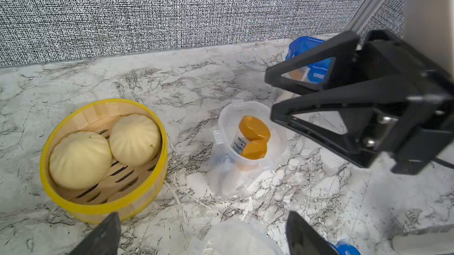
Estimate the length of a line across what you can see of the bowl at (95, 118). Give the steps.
Real size: about 15.6 cm
Edges: (40, 161), (167, 161)
Apparent size = 167 - 40 = 127 px
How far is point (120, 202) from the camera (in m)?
0.228
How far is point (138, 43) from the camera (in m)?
0.495
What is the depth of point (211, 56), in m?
0.505
